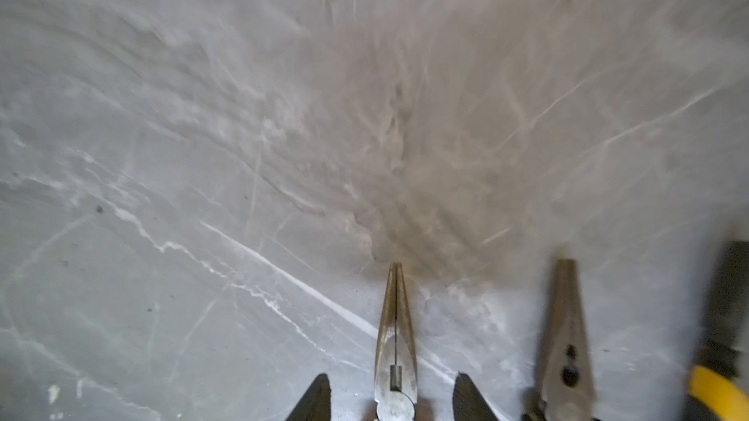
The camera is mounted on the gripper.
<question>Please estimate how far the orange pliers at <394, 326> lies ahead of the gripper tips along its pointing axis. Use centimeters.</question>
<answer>Around 3.1cm forward.</answer>
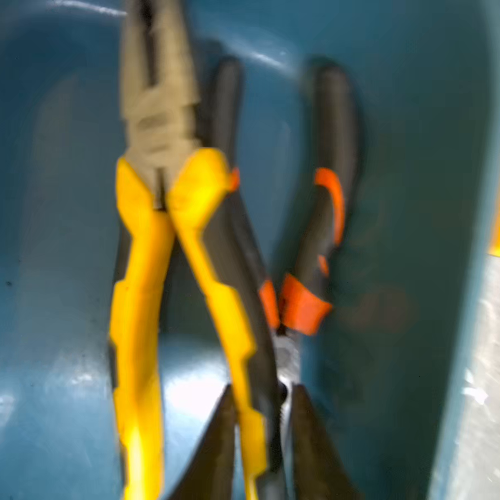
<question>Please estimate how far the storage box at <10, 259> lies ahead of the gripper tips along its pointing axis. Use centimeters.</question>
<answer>Around 2.2cm forward.</answer>
